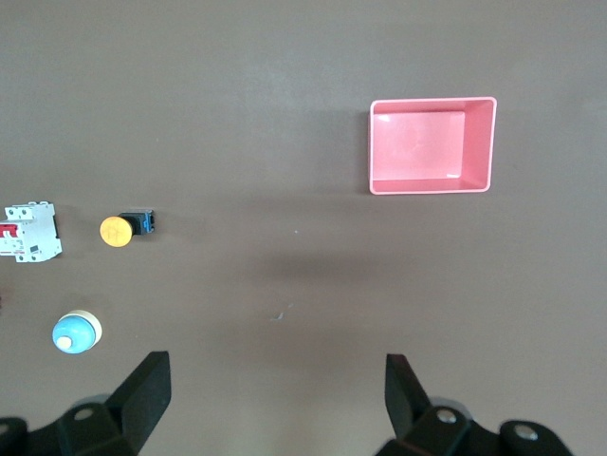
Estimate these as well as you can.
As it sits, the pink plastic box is 53 mm tall.
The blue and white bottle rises 38 mm from the tabletop.
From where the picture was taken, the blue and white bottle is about 537 mm away.
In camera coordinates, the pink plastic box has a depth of 498 mm.
